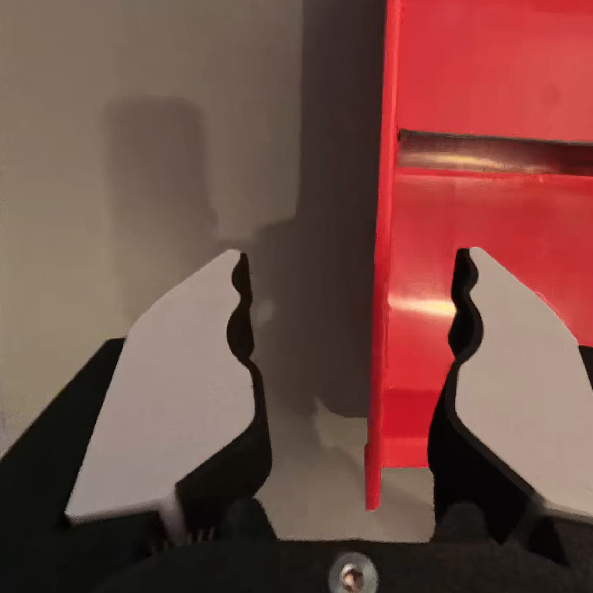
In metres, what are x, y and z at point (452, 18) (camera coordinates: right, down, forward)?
(0.087, -0.153, 0.217)

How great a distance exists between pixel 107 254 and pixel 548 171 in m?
0.250

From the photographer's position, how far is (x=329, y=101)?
231 millimetres

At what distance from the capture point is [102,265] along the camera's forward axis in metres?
0.255

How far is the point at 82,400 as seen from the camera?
8.3 cm

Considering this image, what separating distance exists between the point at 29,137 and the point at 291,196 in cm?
14.2

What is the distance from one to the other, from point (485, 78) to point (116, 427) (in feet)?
0.798

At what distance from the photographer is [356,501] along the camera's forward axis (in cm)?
26.2

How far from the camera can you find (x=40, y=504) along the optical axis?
67 millimetres

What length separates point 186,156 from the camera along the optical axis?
9.55 inches

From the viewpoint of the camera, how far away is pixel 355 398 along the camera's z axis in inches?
9.98

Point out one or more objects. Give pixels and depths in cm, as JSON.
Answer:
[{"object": "red bin", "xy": [387, 157], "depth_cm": 13.1}]

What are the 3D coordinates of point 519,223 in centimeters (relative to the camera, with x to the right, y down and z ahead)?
(13.0, -4.3, 22.8)

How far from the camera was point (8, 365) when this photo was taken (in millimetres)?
268
